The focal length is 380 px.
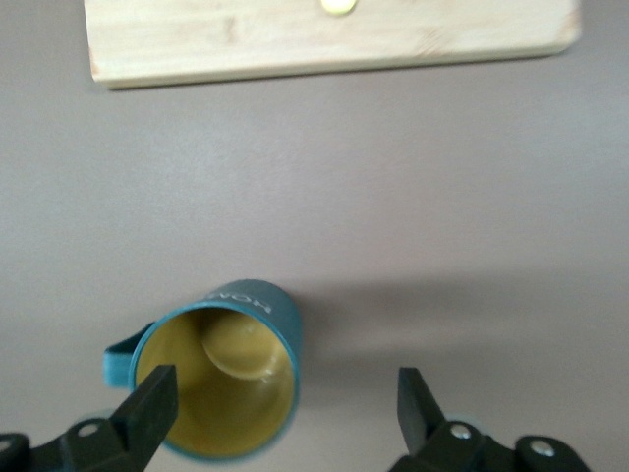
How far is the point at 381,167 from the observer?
27.9 centimetres

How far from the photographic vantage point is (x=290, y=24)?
0.260 meters

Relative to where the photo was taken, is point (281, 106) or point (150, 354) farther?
point (281, 106)

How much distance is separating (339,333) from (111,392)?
0.588 feet

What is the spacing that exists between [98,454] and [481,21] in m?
0.323

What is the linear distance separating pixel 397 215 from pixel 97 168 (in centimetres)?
22.6

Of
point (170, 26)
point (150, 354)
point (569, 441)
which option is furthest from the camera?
point (569, 441)

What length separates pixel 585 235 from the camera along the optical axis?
277 mm

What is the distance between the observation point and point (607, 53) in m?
0.274

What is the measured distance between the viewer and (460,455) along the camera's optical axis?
0.310 feet

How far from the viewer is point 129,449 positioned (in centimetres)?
11.1

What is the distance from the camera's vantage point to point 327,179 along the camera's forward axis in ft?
0.918

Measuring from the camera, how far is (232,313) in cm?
28.2

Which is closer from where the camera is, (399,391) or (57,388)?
(399,391)

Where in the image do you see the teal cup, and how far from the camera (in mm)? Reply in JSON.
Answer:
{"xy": [215, 378], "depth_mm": 270}

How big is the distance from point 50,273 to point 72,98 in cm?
13.3

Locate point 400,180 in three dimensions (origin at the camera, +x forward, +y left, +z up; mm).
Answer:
(279, -61, 42)

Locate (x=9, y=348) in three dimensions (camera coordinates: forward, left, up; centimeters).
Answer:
(28.7, 23.4, -8.5)
